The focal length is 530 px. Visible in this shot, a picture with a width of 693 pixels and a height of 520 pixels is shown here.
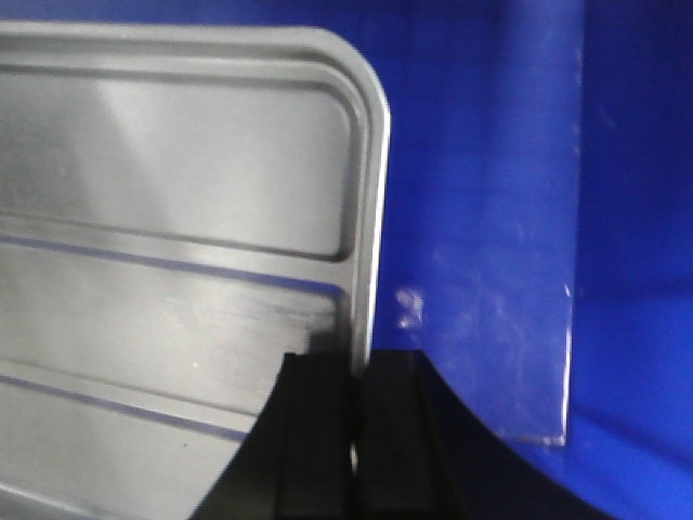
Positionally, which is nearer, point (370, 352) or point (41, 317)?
point (370, 352)

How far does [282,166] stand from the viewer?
0.448 feet

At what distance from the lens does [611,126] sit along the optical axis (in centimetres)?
29.3

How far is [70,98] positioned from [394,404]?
4.79 inches

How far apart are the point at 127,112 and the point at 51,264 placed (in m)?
0.050

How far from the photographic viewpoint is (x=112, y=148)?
148 mm

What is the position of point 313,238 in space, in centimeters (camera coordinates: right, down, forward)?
(-0.8, -0.1, 13.6)

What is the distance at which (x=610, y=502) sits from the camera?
0.765 feet

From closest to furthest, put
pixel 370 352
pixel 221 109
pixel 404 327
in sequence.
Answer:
pixel 370 352
pixel 221 109
pixel 404 327

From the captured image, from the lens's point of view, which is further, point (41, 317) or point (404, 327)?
point (404, 327)

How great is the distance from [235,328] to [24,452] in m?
0.082

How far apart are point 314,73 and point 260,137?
0.071 feet

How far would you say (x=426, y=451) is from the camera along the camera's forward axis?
0.087 metres

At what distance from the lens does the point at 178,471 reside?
0.497 ft

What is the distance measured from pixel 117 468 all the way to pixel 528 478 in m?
0.129

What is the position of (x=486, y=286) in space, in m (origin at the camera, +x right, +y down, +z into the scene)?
(0.077, 0.024, 0.296)

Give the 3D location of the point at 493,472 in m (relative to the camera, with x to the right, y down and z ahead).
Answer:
(0.021, 0.032, 0.076)

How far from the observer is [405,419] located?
94 millimetres

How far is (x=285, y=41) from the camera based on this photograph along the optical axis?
123 millimetres

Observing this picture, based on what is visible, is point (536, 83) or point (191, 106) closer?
point (191, 106)

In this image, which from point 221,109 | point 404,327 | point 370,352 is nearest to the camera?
point 370,352

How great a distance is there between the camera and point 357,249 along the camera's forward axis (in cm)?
13.1

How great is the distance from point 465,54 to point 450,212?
10.5cm
